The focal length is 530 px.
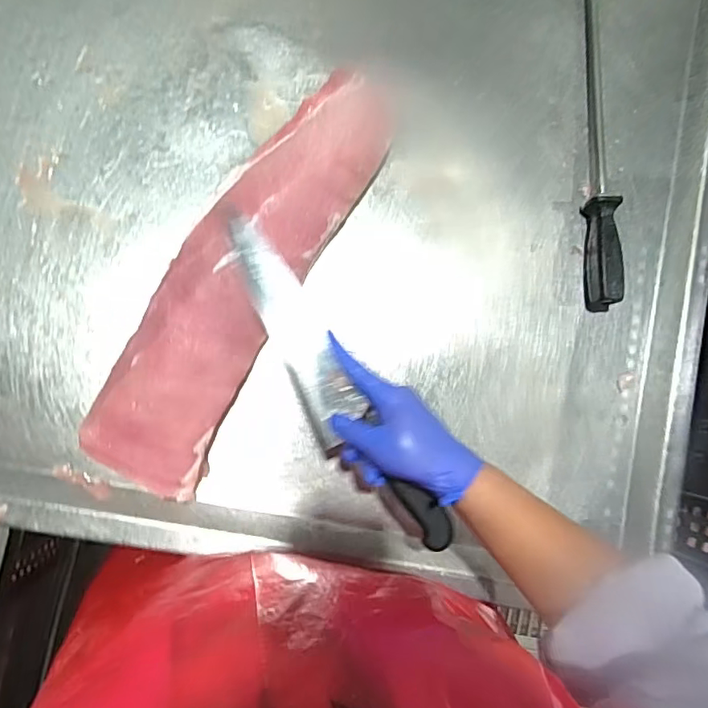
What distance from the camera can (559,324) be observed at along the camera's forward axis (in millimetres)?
611

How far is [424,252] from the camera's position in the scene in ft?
1.975

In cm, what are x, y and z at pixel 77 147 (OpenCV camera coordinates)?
(-29.1, -21.7, 56.0)

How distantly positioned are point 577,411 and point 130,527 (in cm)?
49.3

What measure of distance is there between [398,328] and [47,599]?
0.655 metres

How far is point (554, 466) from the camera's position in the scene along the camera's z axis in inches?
23.38

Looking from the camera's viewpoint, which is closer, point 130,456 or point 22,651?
point 130,456

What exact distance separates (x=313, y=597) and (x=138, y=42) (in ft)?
1.924

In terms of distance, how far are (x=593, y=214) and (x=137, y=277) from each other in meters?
0.509

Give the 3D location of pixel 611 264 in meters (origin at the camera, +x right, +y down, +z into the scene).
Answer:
(0.282, -0.097, 0.580)

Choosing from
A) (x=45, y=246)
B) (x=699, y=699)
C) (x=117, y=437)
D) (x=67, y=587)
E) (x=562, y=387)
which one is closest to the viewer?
(x=699, y=699)

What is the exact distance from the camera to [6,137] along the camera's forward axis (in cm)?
55.2

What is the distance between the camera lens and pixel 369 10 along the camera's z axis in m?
0.610

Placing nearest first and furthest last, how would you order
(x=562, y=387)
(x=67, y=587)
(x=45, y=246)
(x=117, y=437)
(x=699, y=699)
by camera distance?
(x=699, y=699)
(x=117, y=437)
(x=45, y=246)
(x=562, y=387)
(x=67, y=587)

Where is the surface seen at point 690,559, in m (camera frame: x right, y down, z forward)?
(0.357, 0.218, 0.558)

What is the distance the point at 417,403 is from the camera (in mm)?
459

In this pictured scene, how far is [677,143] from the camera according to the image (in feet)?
2.076

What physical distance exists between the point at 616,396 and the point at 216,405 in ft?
1.464

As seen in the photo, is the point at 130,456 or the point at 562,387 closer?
the point at 130,456

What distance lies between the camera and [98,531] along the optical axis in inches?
20.02

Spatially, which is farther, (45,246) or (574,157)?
(574,157)

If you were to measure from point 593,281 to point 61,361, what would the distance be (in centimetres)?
57.7

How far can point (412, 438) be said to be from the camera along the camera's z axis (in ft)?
1.419
